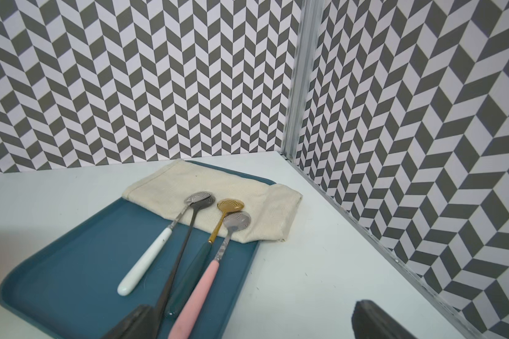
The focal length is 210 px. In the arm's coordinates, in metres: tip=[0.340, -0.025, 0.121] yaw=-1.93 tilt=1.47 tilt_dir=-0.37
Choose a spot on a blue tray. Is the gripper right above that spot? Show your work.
Blue tray: pixel (74, 270)
Going straight down, the gripper lands: below the image
Gap right in the image ≈ -0.178 m
Gap up in the image ≈ 0.096 m
Image right, in the arm's axes = (cos(yaw), sin(yaw)) = (cos(-1.93), sin(-1.93)) = (-0.352, -0.936)
Image up, in the arm's axes = (-sin(yaw), cos(yaw)) = (0.936, -0.352)
Move = gap right × image right + gap up × image up = -0.178 × (-0.352, -0.936) + 0.096 × (0.936, -0.352) = (0.153, 0.133) m
Goal = tip + move = (0.340, -0.025) + (0.153, 0.133) = (0.493, 0.108) m
Length of the move = √(0.153² + 0.133²) = 0.203 m
Lined up (within 0.02 m)? 0.203 ≥ 0.02, so no
